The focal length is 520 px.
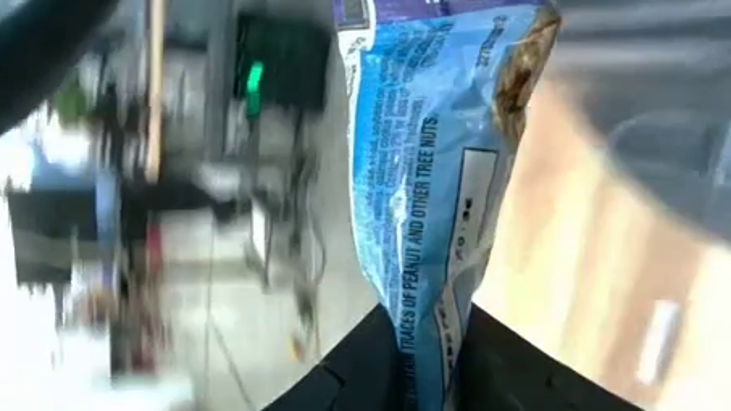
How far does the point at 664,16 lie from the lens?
0.25m

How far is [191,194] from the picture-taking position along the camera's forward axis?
309.2 centimetres

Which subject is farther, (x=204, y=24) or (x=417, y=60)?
(x=204, y=24)

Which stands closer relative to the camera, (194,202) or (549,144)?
(549,144)

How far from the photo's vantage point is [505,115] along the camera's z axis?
71mm

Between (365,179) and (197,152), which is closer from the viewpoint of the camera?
(365,179)

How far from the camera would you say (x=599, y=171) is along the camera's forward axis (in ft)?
0.94

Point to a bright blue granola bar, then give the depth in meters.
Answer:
(425, 165), 0.071 meters

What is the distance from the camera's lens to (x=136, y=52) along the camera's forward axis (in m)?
2.81

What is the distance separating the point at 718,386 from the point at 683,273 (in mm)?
52

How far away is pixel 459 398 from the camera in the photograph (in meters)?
0.08

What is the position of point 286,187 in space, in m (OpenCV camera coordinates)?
(-0.494, -0.109, 3.313)

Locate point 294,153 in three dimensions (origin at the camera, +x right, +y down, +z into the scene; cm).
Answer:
(-43.3, -31.4, 324.6)

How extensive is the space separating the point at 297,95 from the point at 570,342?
8.613 ft

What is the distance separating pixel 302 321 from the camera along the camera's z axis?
128.61 inches

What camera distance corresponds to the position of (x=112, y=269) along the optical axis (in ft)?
9.97

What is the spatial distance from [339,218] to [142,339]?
169.6 cm

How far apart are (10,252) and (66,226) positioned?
0.33 meters
